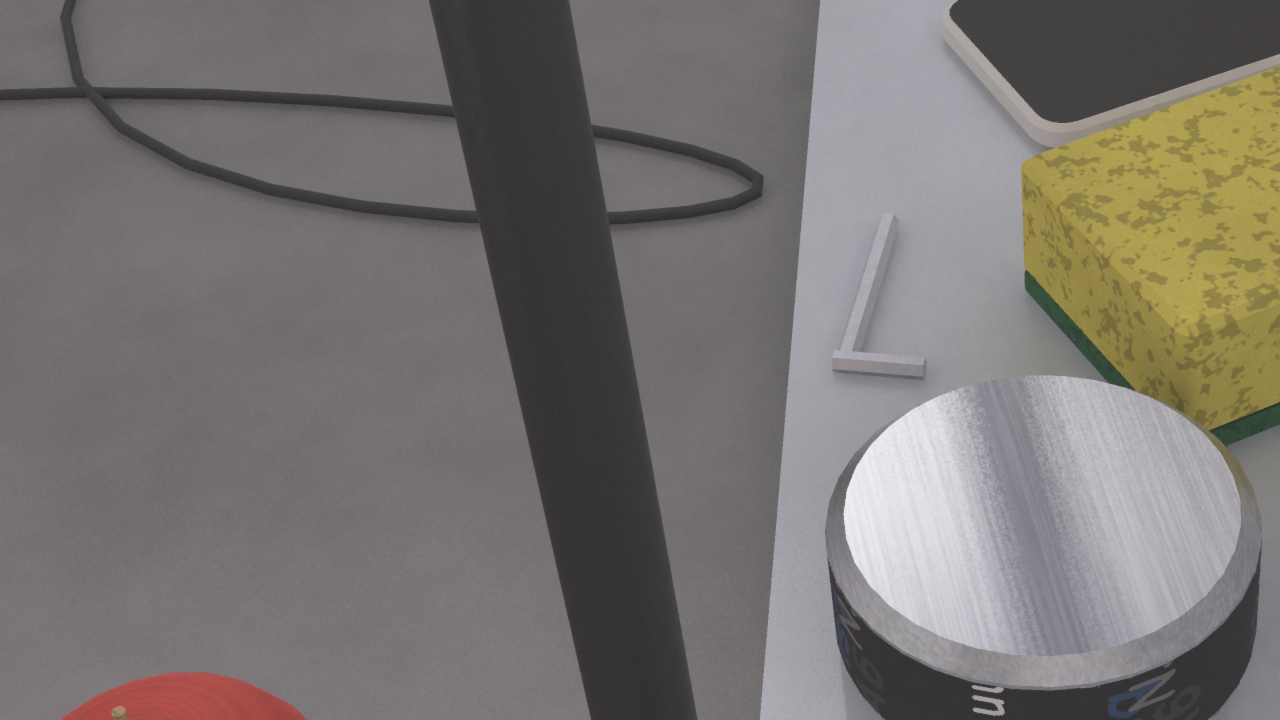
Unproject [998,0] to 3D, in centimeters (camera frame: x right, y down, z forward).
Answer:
(9.8, -9.9, 64.0)

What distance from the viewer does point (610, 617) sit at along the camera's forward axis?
310 mm

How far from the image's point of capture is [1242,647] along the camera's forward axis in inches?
17.79

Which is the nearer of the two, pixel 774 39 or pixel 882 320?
pixel 882 320

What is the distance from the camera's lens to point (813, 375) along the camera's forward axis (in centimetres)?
54.8

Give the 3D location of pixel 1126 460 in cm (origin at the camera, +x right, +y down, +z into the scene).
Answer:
(9.7, 2.0, 46.5)

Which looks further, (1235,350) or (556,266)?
(1235,350)

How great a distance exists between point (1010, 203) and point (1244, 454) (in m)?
0.104

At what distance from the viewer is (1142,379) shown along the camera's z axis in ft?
1.684

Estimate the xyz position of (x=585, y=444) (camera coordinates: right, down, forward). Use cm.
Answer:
(-0.7, 1.0, 28.9)

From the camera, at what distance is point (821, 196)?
0.599 meters

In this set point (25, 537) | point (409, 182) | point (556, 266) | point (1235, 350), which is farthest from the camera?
point (409, 182)

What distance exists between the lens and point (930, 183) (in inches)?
23.50

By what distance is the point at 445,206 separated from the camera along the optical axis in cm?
63.6

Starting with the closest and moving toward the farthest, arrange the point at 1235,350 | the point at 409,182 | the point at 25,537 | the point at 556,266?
the point at 556,266 → the point at 1235,350 → the point at 25,537 → the point at 409,182

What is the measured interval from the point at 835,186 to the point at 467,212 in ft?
0.329

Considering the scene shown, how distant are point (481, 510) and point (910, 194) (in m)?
0.140

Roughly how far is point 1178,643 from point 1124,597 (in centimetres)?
1.3

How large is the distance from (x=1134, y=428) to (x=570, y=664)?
0.430 ft

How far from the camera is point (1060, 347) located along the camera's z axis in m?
0.544

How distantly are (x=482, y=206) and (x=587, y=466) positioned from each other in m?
0.040

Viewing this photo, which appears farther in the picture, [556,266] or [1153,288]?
[1153,288]

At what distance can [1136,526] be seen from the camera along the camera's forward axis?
45.2 cm
